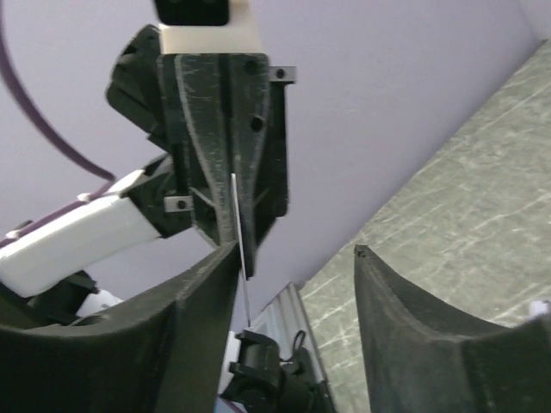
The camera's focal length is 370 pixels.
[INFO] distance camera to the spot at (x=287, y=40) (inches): 25
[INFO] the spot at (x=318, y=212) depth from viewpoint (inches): 30
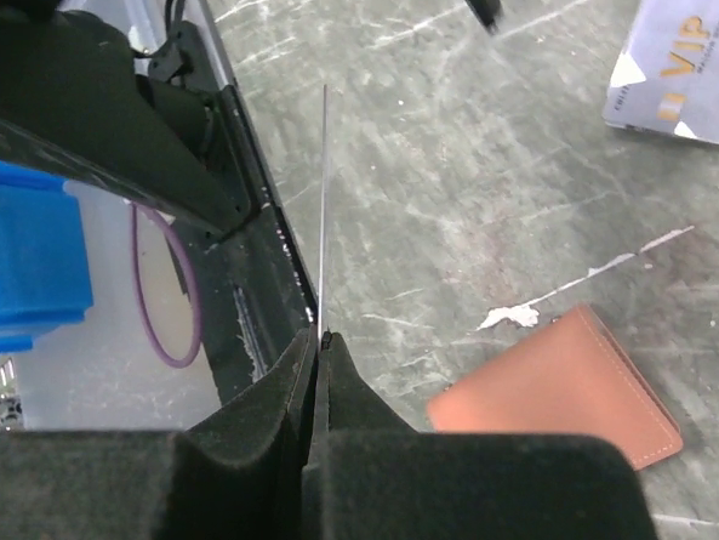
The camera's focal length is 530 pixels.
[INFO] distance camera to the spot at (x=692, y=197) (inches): 10
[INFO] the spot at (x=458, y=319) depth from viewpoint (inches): 12
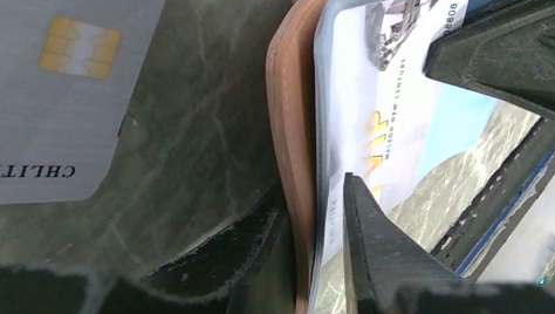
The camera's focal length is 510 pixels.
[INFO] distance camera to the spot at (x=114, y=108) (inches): 4
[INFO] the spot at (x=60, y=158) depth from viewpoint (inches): 4
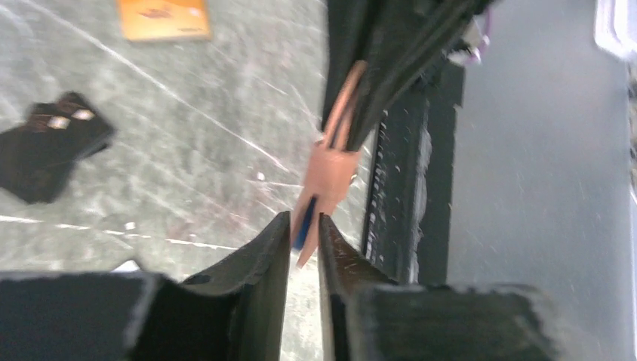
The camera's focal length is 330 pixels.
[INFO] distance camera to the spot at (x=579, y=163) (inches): 22
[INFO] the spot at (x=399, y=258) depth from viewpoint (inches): 16
